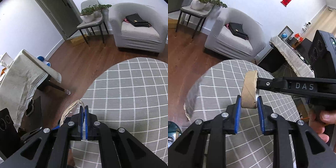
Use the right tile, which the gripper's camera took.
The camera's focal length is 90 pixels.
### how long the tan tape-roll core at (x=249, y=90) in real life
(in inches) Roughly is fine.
2 inches

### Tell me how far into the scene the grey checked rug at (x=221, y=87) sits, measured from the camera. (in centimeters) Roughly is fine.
24 centimeters

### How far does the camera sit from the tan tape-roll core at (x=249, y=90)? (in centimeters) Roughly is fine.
11 centimeters

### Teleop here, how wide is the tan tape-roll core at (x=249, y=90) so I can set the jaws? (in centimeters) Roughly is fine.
2 centimeters

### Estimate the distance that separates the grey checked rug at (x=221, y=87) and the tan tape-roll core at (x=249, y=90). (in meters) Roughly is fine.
0.15 meters

